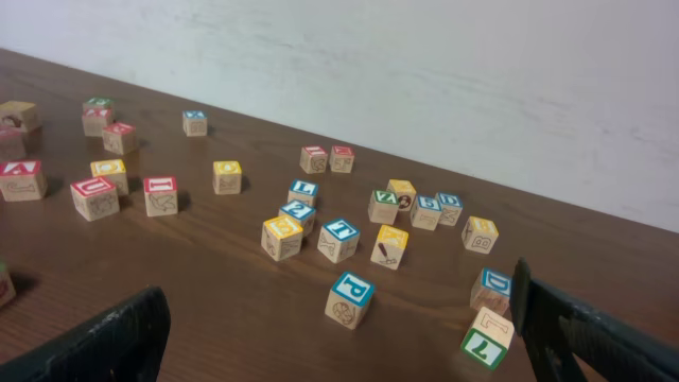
### After turning this image 90 degrees to the left, is the green-edged block at (480, 346) in the bottom or top half?
top

### Hand placement for shoving the yellow block at (393, 237) toward the gripper: right or left side of it, from the camera's view?
right

### Which of the yellow block at (393, 237) or the green-edged block at (480, 346) has the larger y coordinate if y increases upward in the image?
the yellow block

### If the image is covered over from the top downward, is the yellow block at (393, 237) hidden before the green-edged block at (480, 346)?
yes

